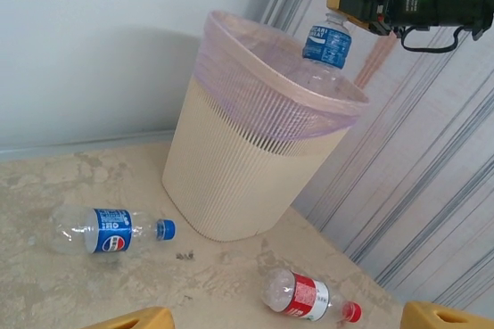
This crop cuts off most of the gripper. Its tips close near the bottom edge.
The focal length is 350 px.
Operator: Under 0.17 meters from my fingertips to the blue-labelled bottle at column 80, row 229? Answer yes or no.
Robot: no
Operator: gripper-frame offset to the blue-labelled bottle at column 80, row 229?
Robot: 0.245 meters left, then 0.151 meters down, then 0.283 meters forward
